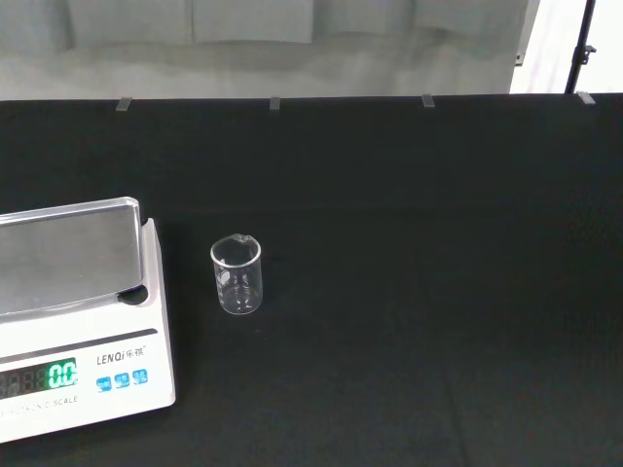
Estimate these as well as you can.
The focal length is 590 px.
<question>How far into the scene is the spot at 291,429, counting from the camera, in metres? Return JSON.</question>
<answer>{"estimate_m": 0.555}</answer>
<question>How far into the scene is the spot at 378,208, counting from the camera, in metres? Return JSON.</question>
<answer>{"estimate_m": 0.811}</answer>
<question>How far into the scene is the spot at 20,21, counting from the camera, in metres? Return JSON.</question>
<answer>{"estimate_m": 1.150}</answer>
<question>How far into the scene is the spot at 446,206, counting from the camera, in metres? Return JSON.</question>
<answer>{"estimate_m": 0.816}</answer>
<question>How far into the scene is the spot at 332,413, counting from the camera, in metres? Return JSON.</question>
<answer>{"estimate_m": 0.569}</answer>
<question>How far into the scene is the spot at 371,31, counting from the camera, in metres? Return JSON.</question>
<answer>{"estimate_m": 1.203}</answer>
